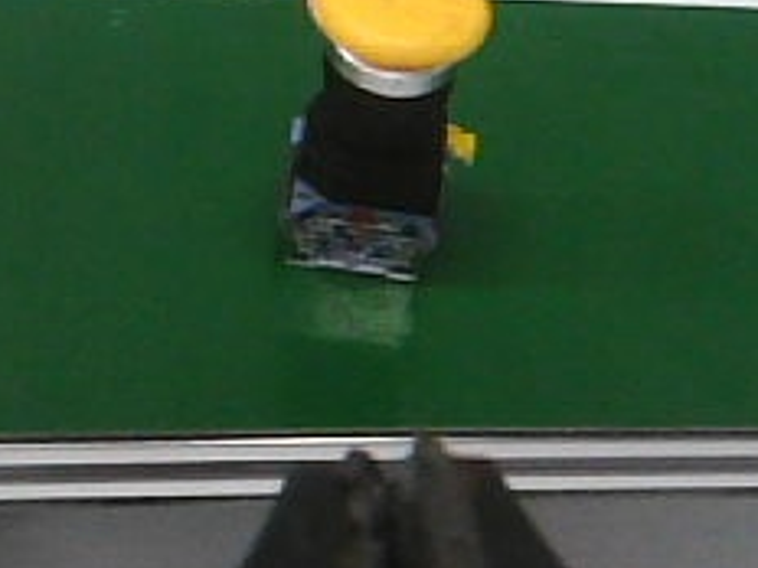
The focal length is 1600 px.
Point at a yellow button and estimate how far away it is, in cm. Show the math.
Position in the image: (403, 8)
Endpoints: (312, 6), (491, 6)
Size in the image = 491 - 312 = 179 px
Actual size: about 3.7 cm
Distance from the camera = focal length * actual size / size in the image = 1600 * 3.7 / 179 = 33.1 cm
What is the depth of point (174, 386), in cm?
34.5
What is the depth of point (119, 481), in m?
0.340
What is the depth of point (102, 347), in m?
0.349
